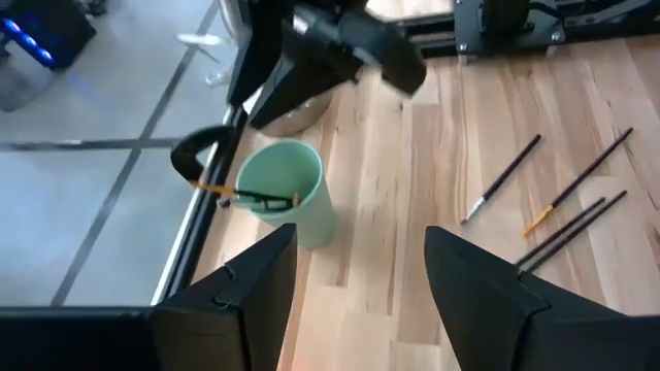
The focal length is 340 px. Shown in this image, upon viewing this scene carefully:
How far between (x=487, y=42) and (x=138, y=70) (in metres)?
2.529

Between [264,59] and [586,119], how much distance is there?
14.00 inches

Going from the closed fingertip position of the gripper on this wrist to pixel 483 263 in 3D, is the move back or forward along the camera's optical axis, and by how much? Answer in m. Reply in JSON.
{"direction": "back", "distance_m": 0.032}

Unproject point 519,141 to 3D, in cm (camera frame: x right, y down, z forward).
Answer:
(21.2, -5.5, 37.6)

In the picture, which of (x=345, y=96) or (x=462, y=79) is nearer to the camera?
(x=462, y=79)

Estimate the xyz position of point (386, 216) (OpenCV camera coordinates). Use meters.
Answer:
(0.060, 0.030, 0.371)

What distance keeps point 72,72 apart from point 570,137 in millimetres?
3260

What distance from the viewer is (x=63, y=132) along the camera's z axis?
2167 mm

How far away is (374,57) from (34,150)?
278.4cm

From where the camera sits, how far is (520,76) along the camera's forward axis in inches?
16.60

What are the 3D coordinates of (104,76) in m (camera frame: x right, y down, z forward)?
(-1.647, -0.820, 2.394)

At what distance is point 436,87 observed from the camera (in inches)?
17.72

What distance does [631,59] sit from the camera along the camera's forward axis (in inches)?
15.46

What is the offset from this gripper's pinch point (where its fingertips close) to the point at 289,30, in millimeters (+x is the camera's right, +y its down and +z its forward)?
(-35, -111, 83)

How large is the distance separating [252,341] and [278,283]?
1.8 cm

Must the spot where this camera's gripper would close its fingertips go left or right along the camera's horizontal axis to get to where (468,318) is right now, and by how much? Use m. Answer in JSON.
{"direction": "right", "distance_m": 0.022}

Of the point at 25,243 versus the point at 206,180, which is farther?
the point at 25,243

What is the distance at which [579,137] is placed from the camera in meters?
0.360

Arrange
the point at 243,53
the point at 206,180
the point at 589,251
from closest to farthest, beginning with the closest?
1. the point at 243,53
2. the point at 589,251
3. the point at 206,180

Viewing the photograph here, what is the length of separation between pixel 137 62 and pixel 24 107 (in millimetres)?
960

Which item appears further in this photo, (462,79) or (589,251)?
(462,79)

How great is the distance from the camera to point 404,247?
0.347 metres

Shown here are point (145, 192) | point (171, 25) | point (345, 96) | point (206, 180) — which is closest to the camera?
point (206, 180)

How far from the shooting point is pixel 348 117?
0.463 m

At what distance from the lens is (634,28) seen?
1.322 feet

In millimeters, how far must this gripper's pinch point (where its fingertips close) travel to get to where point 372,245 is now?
253

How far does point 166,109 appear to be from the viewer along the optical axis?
2.003m
